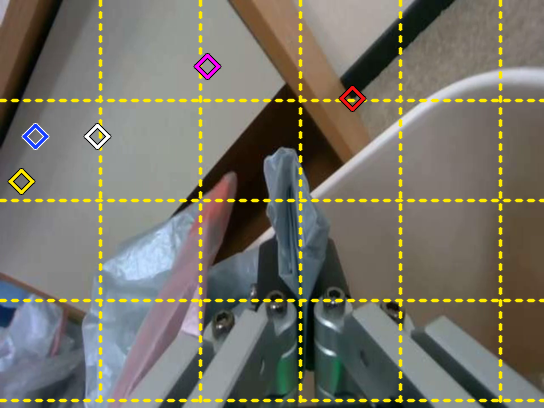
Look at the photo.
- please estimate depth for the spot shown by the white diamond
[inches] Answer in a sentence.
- The depth is 10.4 in.
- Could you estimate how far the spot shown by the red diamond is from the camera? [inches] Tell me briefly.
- Looks like 25.1 in.
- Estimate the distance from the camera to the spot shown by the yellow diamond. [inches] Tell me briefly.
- Estimated at 10.9 in.
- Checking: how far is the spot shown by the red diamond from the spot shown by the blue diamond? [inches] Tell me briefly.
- About 22.7 in apart.
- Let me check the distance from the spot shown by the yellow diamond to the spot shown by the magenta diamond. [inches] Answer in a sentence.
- It comes to 8.5 in.
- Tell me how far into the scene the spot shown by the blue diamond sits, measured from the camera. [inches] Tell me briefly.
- Approximately 10.0 in.
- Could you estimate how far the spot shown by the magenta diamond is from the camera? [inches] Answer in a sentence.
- I'd say 9.5 in.
